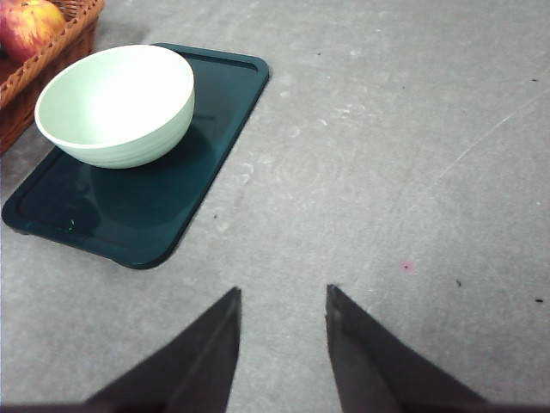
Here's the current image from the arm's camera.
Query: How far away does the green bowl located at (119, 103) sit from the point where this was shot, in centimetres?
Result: roughly 38.4 centimetres
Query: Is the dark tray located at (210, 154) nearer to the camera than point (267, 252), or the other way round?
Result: point (267, 252)
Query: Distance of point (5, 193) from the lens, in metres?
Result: roughly 0.357 metres
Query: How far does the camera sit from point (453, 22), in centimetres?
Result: roughly 46.4 centimetres
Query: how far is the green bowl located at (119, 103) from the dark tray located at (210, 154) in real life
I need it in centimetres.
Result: roughly 11.0 centimetres
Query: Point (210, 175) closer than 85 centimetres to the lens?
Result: yes
